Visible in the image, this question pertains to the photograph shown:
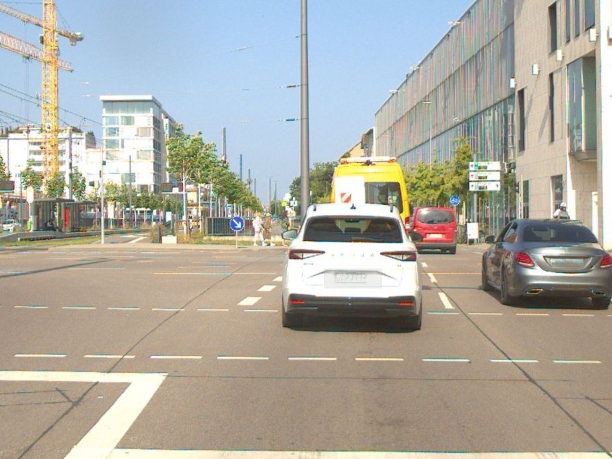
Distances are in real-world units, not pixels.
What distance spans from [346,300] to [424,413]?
424 centimetres

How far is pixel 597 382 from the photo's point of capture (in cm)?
926

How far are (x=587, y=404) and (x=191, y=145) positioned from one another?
4684 centimetres

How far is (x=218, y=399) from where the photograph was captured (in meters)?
8.36

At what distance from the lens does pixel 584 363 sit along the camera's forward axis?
34.0 feet

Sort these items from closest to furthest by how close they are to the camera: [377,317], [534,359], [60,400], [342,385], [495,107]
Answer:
[60,400]
[342,385]
[534,359]
[377,317]
[495,107]

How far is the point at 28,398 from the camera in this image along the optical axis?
27.2 ft

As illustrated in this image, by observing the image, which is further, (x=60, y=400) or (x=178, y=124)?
(x=178, y=124)

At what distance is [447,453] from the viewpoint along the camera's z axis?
21.7ft

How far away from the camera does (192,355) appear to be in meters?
10.7

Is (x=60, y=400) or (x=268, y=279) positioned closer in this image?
(x=60, y=400)

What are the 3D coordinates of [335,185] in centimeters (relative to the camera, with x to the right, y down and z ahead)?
(67, -96, 2335)

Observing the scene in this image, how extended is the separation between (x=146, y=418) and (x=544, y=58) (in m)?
52.8

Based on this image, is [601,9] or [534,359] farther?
[601,9]

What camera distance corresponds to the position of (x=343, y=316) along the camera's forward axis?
12242 mm

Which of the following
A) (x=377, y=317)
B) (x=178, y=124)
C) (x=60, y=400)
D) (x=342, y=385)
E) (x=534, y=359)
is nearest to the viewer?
(x=60, y=400)

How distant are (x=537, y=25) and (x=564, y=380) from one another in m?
52.0

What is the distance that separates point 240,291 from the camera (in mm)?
19270

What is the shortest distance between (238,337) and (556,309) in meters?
6.45

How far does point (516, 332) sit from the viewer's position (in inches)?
514

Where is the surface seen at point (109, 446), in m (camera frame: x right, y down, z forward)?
(-1.32, 1.39, 6.81)

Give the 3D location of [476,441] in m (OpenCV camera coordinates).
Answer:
(1.17, 1.39, 6.94)

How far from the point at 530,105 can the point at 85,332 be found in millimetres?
51477
